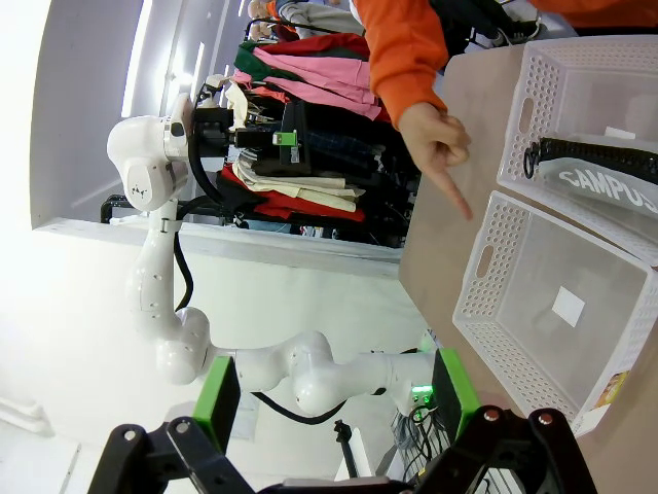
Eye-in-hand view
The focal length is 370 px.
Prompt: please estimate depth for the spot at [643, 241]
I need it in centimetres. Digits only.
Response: 28.6

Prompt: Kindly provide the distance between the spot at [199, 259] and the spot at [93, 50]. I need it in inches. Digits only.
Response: 69.7

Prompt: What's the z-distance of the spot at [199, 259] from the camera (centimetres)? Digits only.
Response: 179.7

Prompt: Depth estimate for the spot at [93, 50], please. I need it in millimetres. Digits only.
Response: 1955

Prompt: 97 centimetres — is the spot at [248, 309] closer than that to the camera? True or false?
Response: False.

